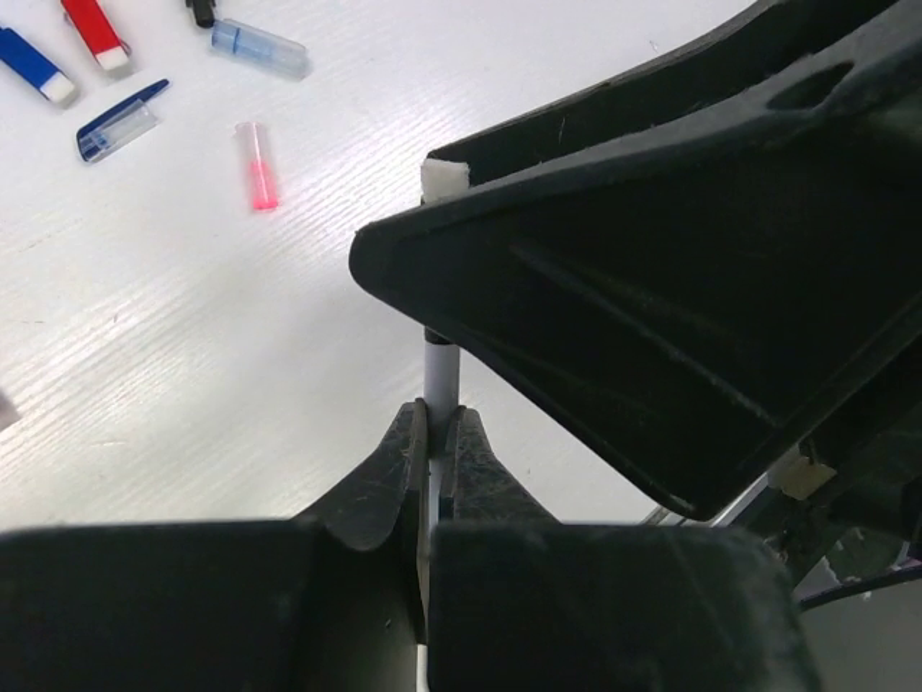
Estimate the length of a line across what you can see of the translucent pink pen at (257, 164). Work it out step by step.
Physical span ≈ 4.2 cm
Endpoints: (249, 123), (267, 209)
Span in pixels = √((267 - 249)² + (209 - 123)²) = 88 px
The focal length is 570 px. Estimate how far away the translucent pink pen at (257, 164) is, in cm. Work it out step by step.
Distance = focal length × physical span / span in pixels = 570 × 4.2 / 88 = 27.2 cm
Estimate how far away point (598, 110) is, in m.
0.117
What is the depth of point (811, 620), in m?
0.430
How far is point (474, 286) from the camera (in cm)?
9.7
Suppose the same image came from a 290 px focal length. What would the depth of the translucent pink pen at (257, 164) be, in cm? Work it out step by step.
Distance = focal length × physical span / span in pixels = 290 × 4.2 / 88 = 13.8 cm
